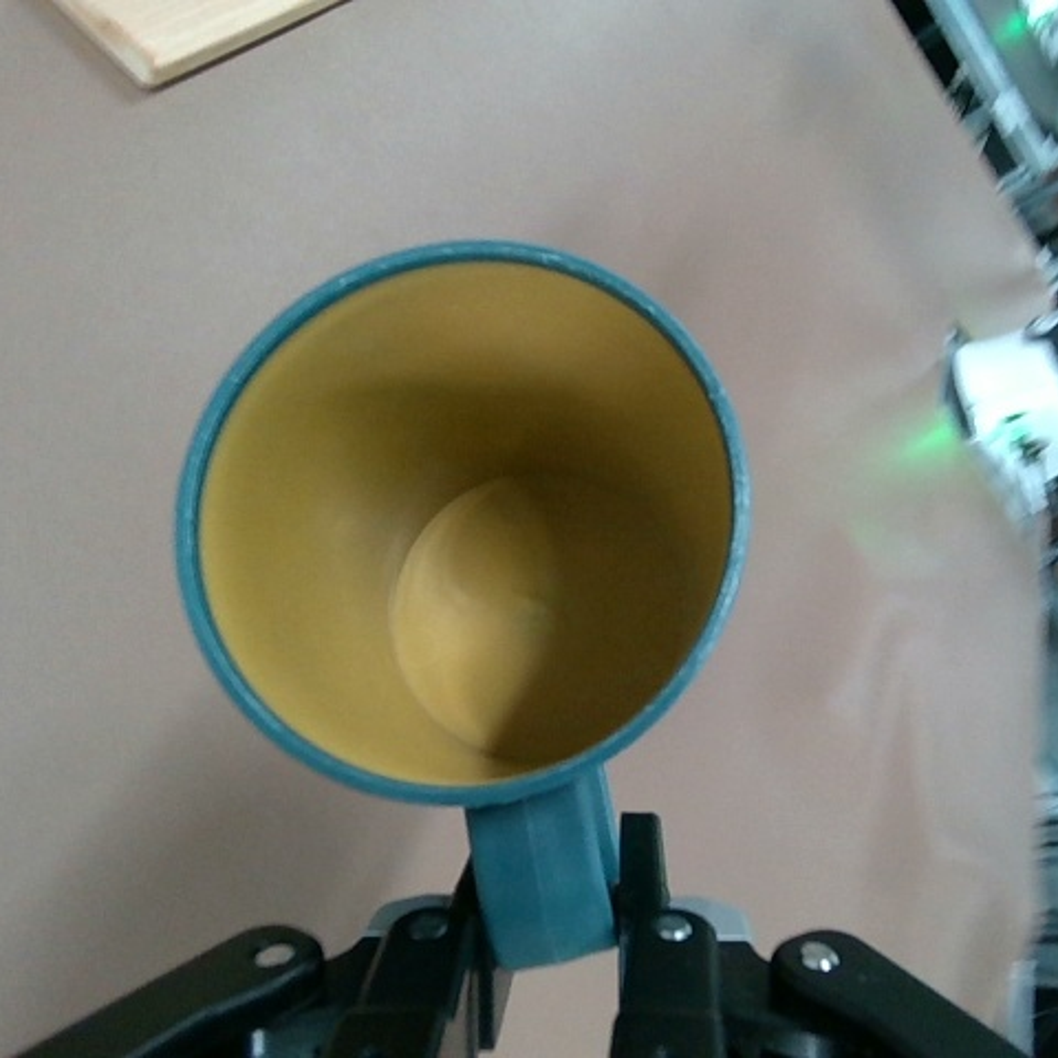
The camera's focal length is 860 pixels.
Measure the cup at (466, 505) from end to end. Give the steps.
Physical size ≈ 8.4 cm
Endpoints: (368, 791), (554, 251)
Apparent size = √((554 - 368)² + (791 - 251)²) = 571 px
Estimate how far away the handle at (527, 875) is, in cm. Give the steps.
Physical size ≈ 2.1 cm
Endpoints: (478, 885), (616, 857)
Apparent size = √((616 - 478)² + (885 - 857)²) = 141 px
Depth = focal length · physical size / apparent size = 860 · 2.1 / 141 = 12.8 cm
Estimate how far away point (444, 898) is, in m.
0.127
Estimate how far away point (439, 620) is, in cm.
18.2
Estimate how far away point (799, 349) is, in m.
0.801
